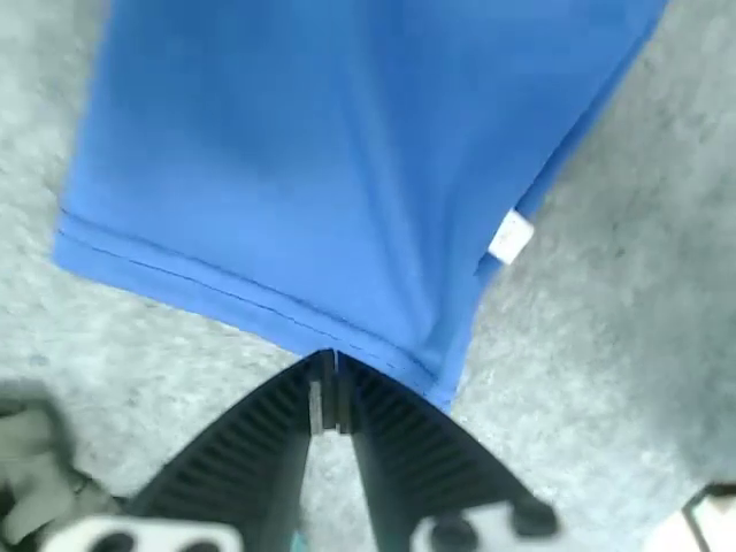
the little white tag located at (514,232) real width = 16 millimetres
